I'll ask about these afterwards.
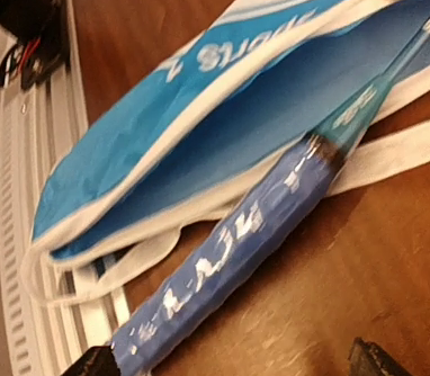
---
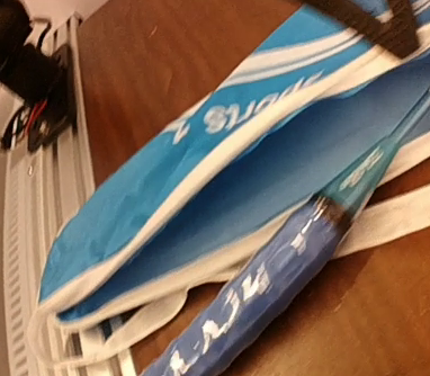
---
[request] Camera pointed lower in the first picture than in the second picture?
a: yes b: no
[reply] a
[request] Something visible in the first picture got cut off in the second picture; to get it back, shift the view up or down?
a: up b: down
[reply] b
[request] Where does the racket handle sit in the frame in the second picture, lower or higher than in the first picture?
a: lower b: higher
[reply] a
